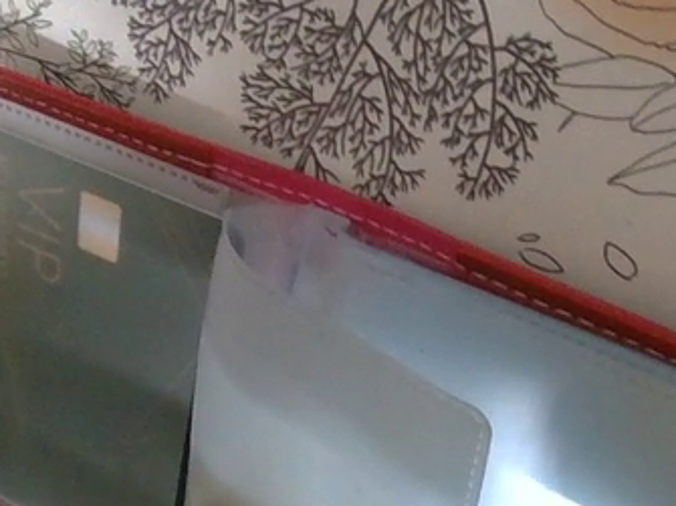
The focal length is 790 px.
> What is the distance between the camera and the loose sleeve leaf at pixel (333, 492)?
That's 11.2 centimeters.
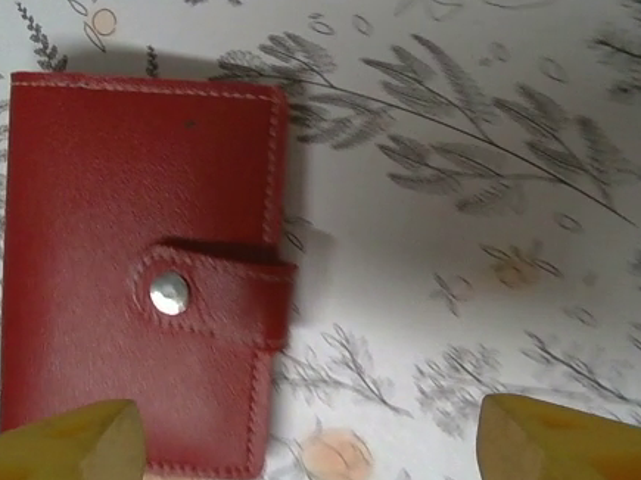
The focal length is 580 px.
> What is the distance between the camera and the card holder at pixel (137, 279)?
That's 14.2 centimeters.
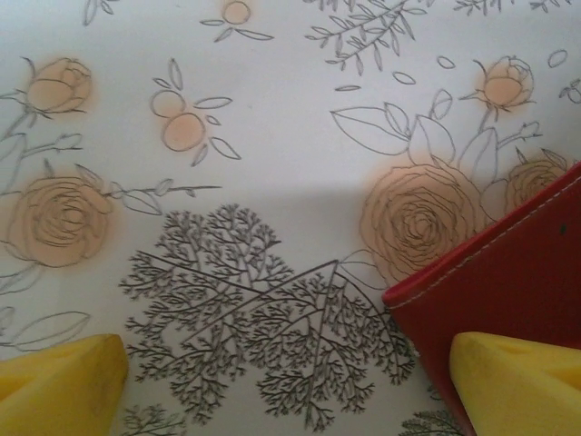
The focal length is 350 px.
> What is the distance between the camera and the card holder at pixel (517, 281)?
That's 9.9 centimeters.
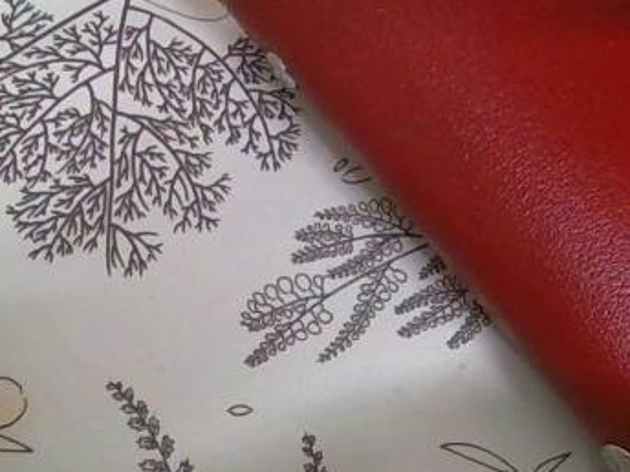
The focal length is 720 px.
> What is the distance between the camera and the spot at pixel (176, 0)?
That's 11.7 centimeters.
